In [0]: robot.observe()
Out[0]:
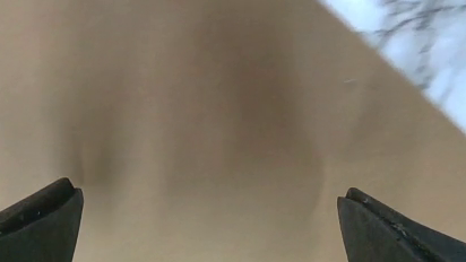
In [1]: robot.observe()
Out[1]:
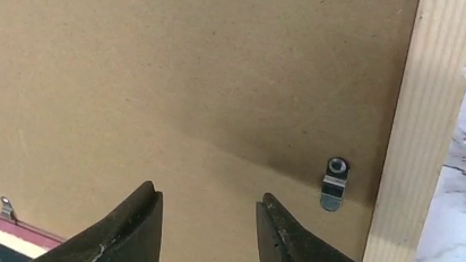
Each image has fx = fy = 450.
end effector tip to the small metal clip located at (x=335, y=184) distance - 5 centimetres
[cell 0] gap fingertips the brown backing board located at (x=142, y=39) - 6 centimetres
